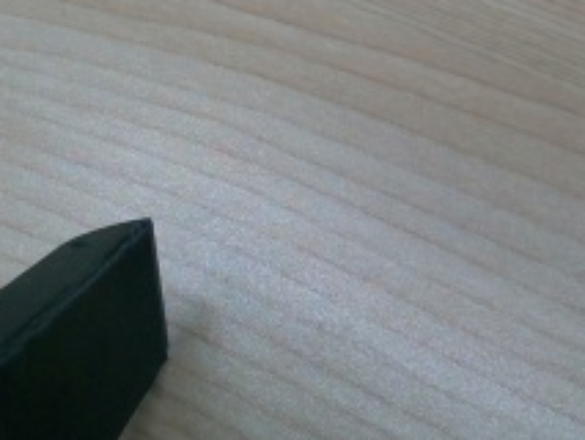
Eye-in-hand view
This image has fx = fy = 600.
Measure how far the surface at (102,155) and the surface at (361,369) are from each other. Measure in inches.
2.5
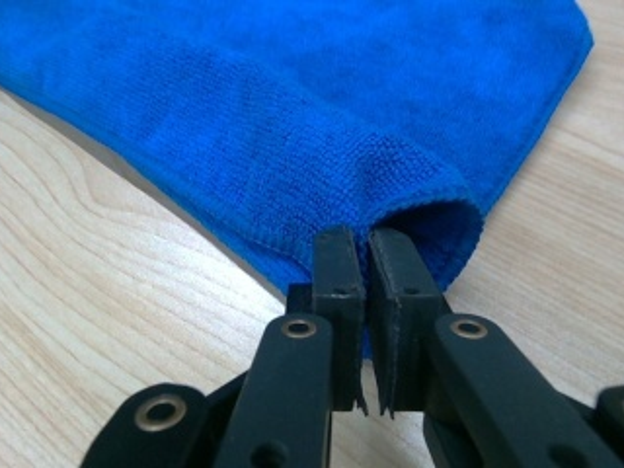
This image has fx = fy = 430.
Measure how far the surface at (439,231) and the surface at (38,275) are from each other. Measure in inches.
5.6
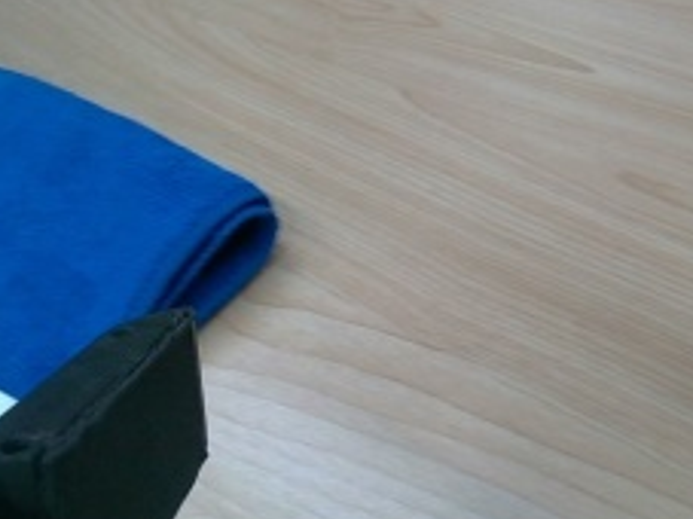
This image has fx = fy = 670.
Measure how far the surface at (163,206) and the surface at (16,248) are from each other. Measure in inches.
1.8
